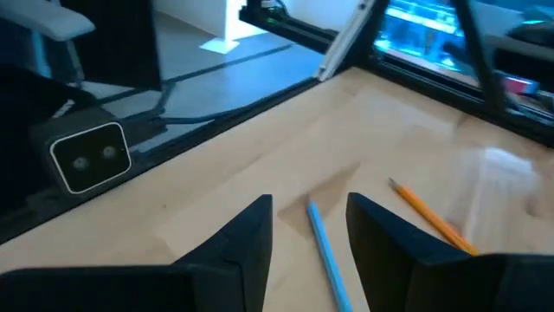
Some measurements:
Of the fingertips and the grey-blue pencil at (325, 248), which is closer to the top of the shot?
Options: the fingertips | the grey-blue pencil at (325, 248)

the fingertips

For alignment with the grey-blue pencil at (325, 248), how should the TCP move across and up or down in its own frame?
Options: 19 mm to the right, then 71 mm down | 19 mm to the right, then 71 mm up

19 mm to the right, then 71 mm down

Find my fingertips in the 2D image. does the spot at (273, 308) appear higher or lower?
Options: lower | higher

lower

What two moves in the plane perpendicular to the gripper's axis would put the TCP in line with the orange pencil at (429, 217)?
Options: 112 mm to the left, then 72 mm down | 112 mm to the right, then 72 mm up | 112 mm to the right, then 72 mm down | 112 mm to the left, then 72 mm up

112 mm to the right, then 72 mm down

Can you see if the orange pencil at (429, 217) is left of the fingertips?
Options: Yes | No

No

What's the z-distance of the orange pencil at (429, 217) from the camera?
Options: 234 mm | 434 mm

234 mm

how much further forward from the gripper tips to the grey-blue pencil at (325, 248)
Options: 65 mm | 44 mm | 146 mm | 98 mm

65 mm

